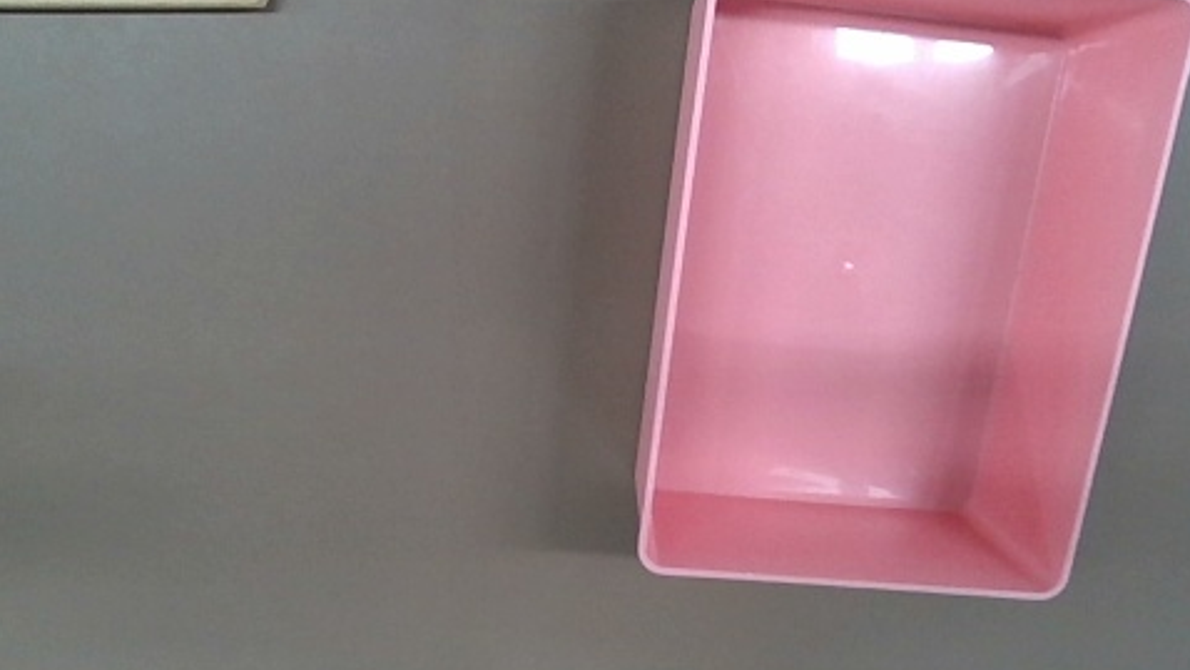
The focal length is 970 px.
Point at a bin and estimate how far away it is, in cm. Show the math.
Location: (670, 312)
Edges: (665, 250), (1134, 308)
Apparent span = √((1134 - 665)² + (308 - 250)²) = 473 px
Physical span ≈ 24.6 cm
Depth = focal length · physical span / apparent span = 970 · 24.6 / 473 = 50.4 cm
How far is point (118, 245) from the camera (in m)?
0.560
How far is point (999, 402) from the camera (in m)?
0.598
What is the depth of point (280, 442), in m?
0.593
